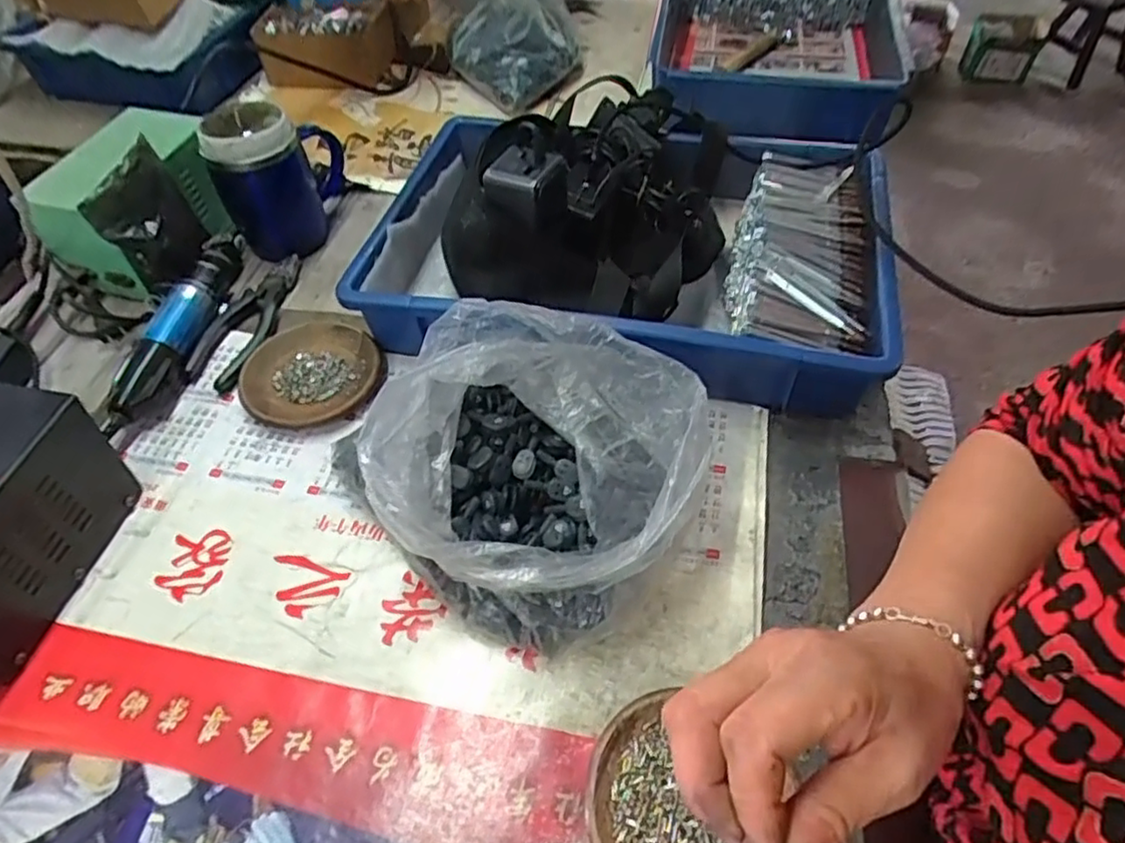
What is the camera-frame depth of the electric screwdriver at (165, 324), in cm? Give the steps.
Edge pixels: (235, 232), (107, 436)
Physical size across the line of sight ≈ 21.4 cm
Size in pixels = sqrt((235 - 107)^2 + (436 - 232)^2) = 241 px
Focal length ≈ 670 px
Depth = focal length * physical size / size in pixels = 670 * 21.4 / 241 = 59.5 cm
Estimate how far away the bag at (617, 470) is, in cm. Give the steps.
Edge pixels: (667, 356), (462, 616)
Physical size across the line of sight ≈ 22.2 cm
Size in pixels = sqrt((667 - 462)^2 + (616 - 356)^2) = 331 px
Depth = focal length * physical size / size in pixels = 670 * 22.2 / 331 = 44.9 cm
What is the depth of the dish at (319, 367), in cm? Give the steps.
Edge pixels: (240, 373), (382, 373)
Physical size across the line of sight ≈ 12.1 cm
Size in pixels = 382 - 240 = 142 px
Depth = focal length * physical size / size in pixels = 670 * 12.1 / 142 = 57.1 cm
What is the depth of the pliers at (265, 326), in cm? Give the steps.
Edge pixels: (302, 261), (212, 384)
Physical size across the line of sight ≈ 14.0 cm
Size in pixels = sqrt((302 - 212)^2 + (384 - 261)^2) = 152 px
Depth = focal length * physical size / size in pixels = 670 * 14.0 / 152 = 61.7 cm
